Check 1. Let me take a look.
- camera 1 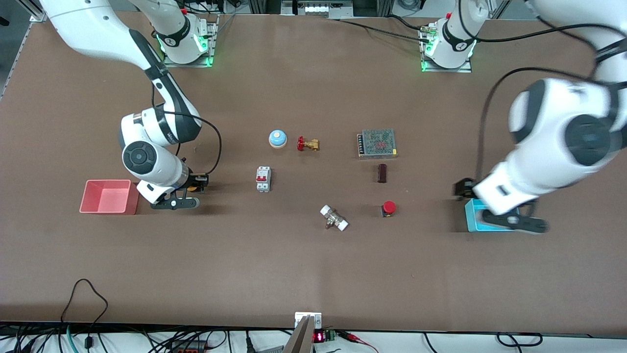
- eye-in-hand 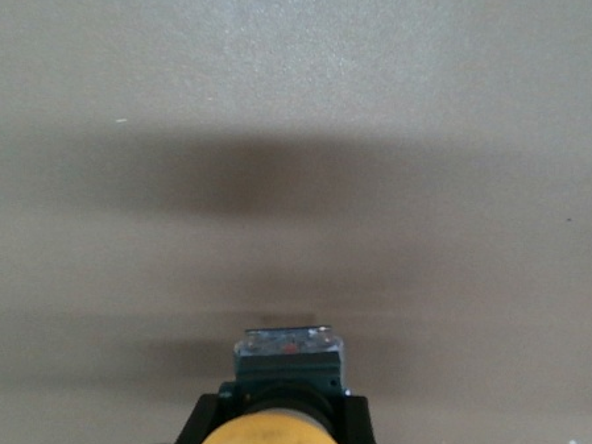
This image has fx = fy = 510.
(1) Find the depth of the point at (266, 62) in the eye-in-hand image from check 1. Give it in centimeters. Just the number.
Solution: 18.7
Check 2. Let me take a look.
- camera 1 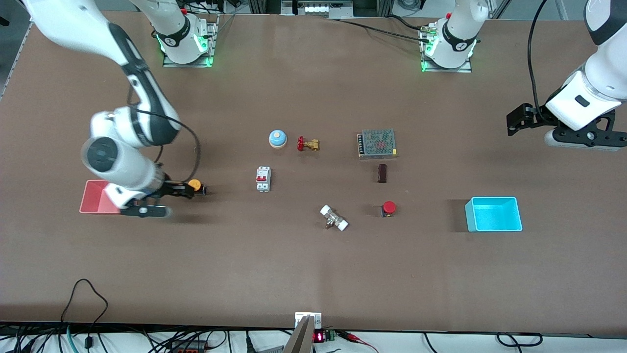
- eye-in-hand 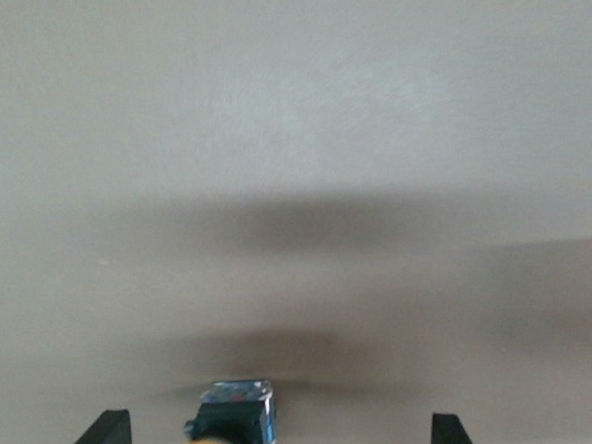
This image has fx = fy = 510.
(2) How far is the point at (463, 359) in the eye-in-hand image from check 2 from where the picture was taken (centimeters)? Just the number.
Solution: 27.3
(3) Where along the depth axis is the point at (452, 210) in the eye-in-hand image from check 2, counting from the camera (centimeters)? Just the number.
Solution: 26.5
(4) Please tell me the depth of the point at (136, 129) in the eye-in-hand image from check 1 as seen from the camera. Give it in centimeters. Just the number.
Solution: 19.1
